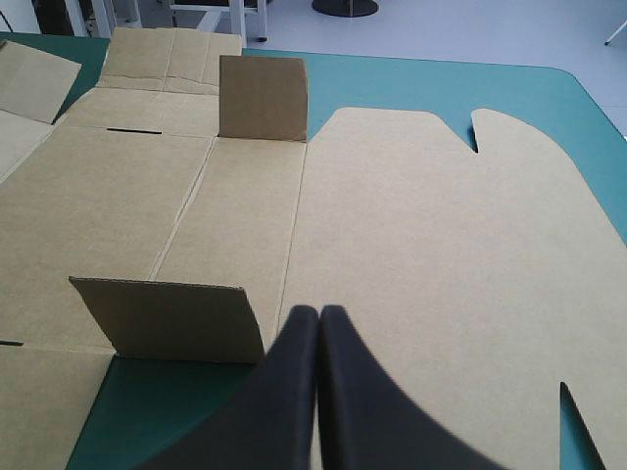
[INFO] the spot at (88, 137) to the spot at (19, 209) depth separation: 9.0 centimeters
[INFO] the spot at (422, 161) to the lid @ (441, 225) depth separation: 8.0 centimeters
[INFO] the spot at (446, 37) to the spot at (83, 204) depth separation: 174.0 centimeters
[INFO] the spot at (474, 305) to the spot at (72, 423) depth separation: 8.2 centimeters
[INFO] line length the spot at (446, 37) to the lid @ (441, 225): 196.4 centimeters
